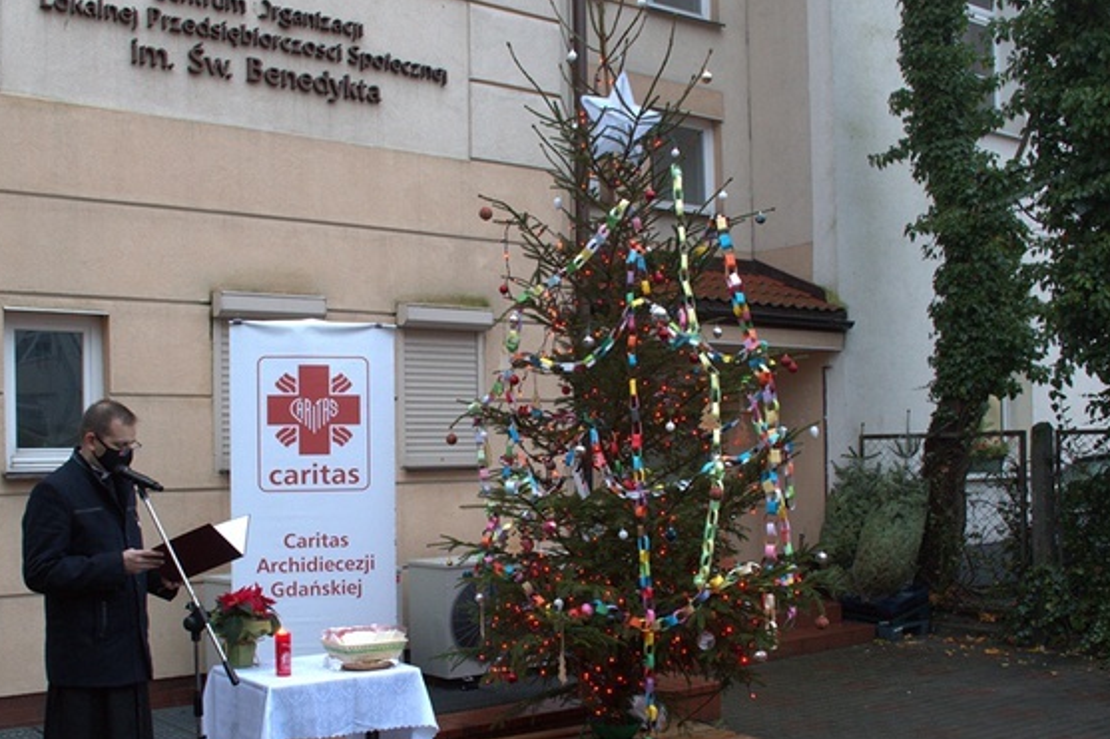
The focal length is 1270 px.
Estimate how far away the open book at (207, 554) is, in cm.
516.8
